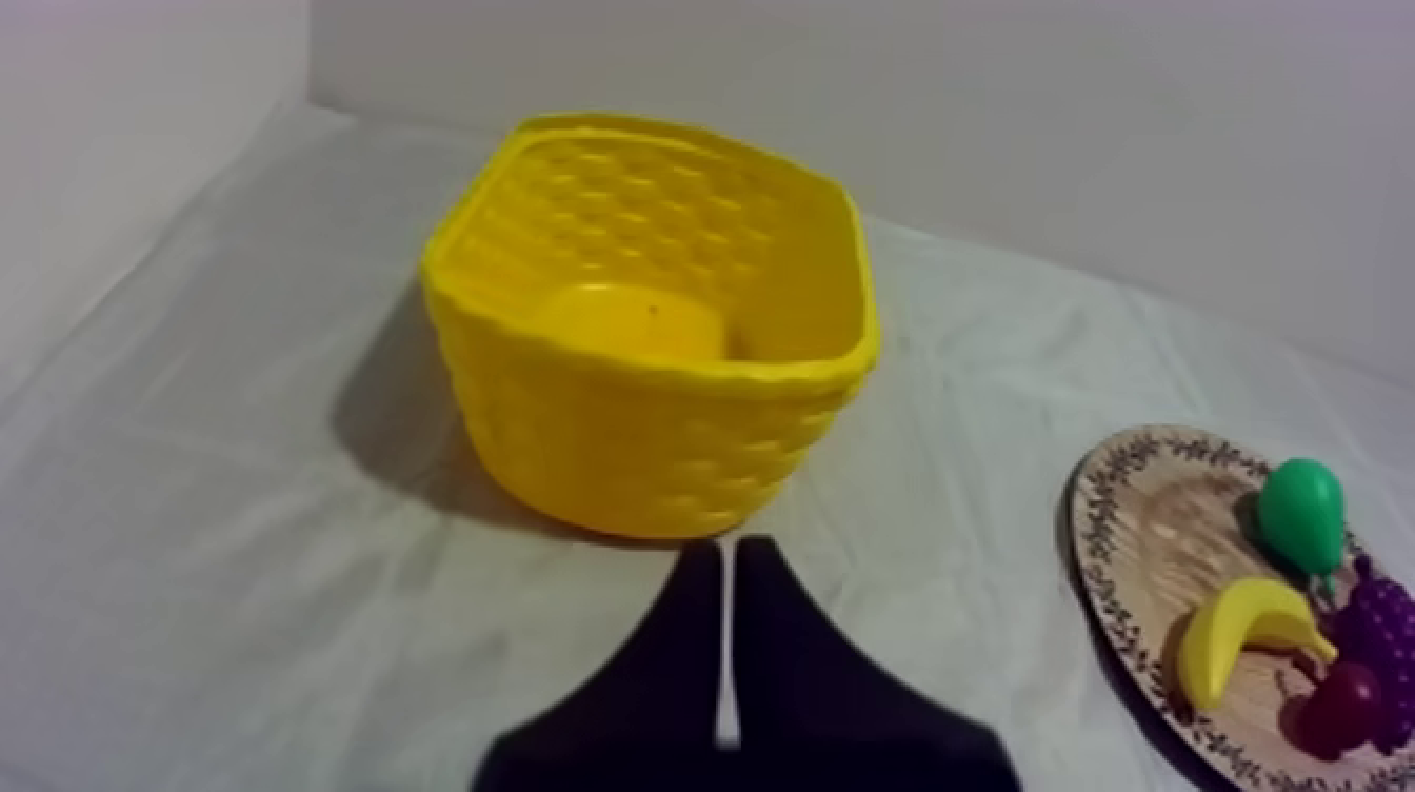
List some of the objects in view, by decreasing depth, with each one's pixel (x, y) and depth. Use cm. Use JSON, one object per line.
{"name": "yellow plastic basket", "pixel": [645, 327], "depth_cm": 49.2}
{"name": "brown patterned plate", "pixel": [1157, 515], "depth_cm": 46.0}
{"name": "green toy fruit", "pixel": [1300, 506], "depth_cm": 43.3}
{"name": "yellow toy banana", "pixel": [1260, 611], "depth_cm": 36.2}
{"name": "dark red toy fruit", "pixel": [1344, 710], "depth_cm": 31.1}

